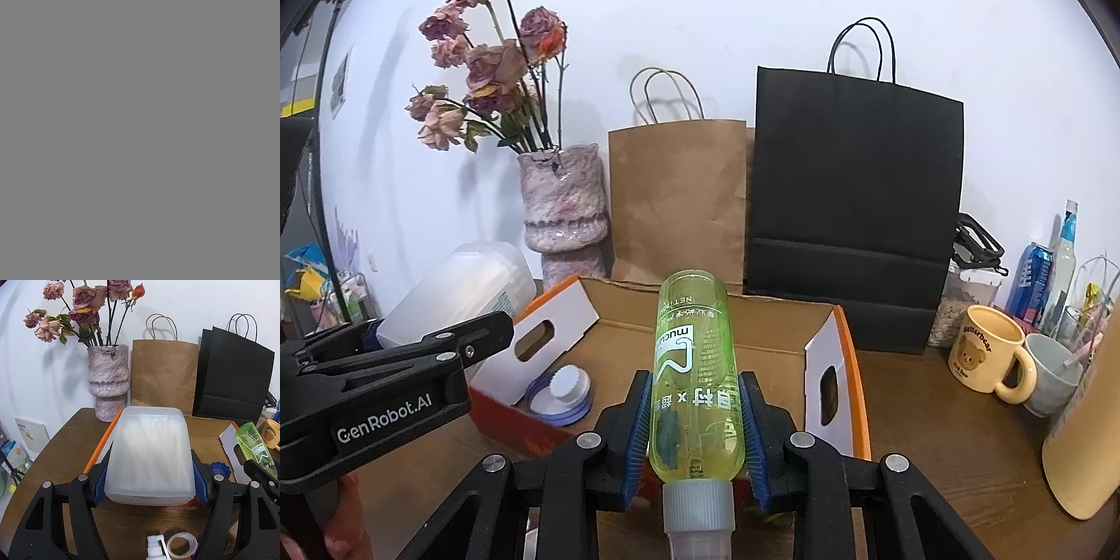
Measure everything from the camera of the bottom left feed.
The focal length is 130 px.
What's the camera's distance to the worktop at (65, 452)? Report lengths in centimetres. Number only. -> 30
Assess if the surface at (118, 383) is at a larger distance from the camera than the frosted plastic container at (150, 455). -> yes
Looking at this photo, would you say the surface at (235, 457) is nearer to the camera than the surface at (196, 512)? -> no
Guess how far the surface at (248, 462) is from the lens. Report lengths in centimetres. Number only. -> 10
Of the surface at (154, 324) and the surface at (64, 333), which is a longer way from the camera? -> surface at (154, 324)
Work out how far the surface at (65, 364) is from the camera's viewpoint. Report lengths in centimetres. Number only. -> 45
